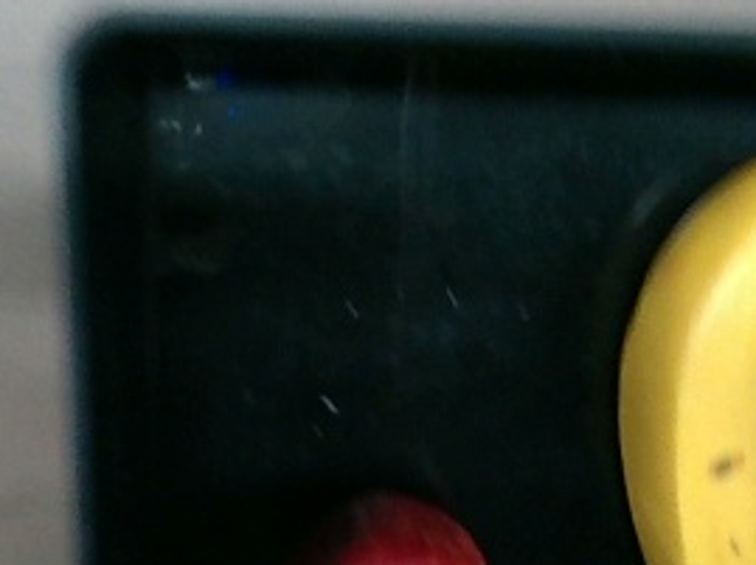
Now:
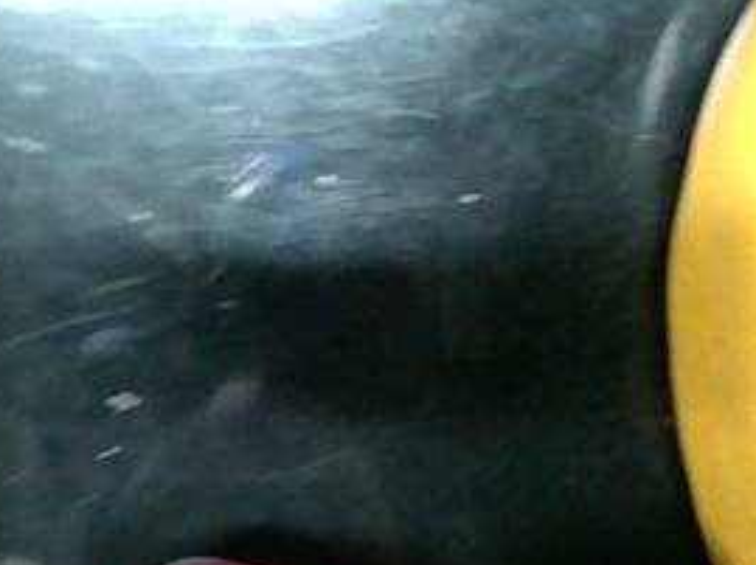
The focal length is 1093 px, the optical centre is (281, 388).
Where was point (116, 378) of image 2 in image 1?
[326, 393]
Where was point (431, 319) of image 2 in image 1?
[495, 372]
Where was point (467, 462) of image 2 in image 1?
[506, 446]
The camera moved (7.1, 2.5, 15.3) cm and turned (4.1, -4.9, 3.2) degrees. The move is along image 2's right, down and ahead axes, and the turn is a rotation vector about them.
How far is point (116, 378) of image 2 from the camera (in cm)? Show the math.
In image 1: (326, 393)
Lens distortion: small
Without the rotation = (326, 393) rotated by (-4.1, 4.9, -3.2) degrees = (423, 467)
Parallax in x = 423 - 116 = 307 px
Pixels from centre = 423 - 281 = 142 px
Depth = (focal length * move right - pixels from centre * move ahead) / parallax = (1093 * 7.1 - 142 * 15.3) / 307 = (7760.3 - 2172.6) / 307 = 5587.7 / 307 = 18.2 cm
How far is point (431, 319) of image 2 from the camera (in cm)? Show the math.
In image 1: (495, 372)
Lens distortion: small
Without the rotation = (495, 372) rotated by (-4.1, 4.9, -3.2) degrees = (595, 436)
Parallax in x = 595 - 431 = 164 px
Pixels from centre = 595 - 281 = 314 px
Depth = (focal length * move right - pixels from centre * move ahead) / parallax = (1093 * 7.1 - 314 * 15.3) / 164 = (7760.3 - 4804.2) / 164 = 2956.1 / 164 = 18.0 cm
